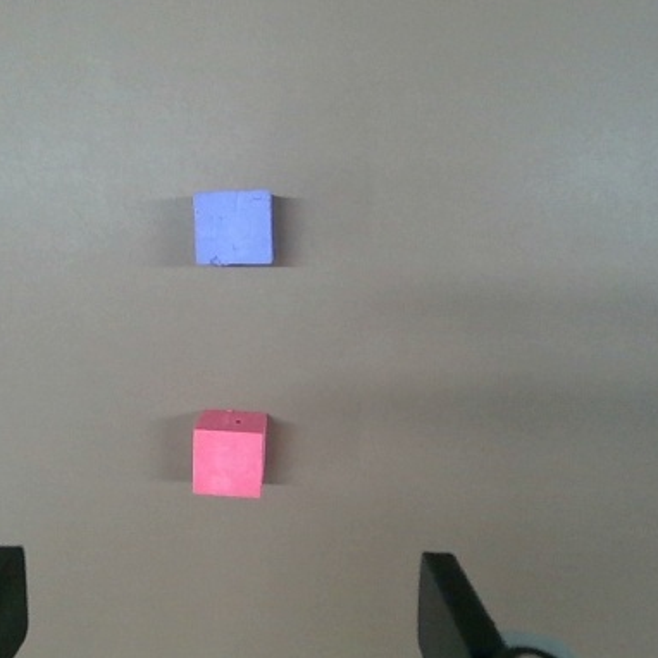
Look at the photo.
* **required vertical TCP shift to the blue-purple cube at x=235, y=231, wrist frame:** Up by 11.5 cm.
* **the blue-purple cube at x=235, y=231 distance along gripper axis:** 38.9 cm.
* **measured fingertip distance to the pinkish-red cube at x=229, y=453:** 41.2 cm.
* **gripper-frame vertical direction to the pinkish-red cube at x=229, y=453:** Down.
